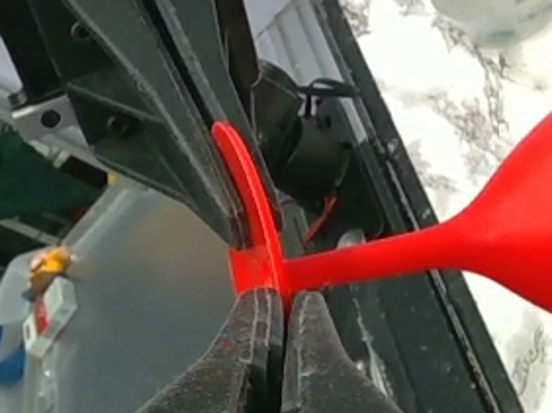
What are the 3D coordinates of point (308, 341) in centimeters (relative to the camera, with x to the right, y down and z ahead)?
(0.5, 1.9, 10.9)

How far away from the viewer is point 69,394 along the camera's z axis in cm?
89.5

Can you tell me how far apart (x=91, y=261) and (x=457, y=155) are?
23.19 inches

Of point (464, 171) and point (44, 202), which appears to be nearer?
point (464, 171)

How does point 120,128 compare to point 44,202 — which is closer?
point 120,128

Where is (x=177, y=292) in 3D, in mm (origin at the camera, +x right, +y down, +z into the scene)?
(-101, 89, 801)

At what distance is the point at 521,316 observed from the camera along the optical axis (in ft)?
1.514

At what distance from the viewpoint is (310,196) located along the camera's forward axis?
654mm

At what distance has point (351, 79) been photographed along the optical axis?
71.7 cm

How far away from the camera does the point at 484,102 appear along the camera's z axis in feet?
1.846

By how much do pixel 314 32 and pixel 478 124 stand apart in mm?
293

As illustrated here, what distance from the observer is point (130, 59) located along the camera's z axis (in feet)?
0.616

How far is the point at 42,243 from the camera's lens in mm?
3124

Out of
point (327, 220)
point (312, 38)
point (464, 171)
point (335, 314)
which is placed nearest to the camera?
point (464, 171)

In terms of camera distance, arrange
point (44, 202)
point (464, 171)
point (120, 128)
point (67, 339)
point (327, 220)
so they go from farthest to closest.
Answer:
point (44, 202) > point (67, 339) > point (327, 220) > point (464, 171) > point (120, 128)

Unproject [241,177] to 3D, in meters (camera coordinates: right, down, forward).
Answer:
(-0.008, -0.007, 0.182)

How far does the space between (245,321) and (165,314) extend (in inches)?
27.39

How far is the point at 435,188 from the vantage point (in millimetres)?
567

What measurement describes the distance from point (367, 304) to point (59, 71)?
388 mm

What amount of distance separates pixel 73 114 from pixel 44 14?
0.038m

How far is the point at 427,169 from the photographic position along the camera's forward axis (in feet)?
1.908

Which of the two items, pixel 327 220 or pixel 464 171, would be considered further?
pixel 327 220

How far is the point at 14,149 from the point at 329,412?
261.7cm
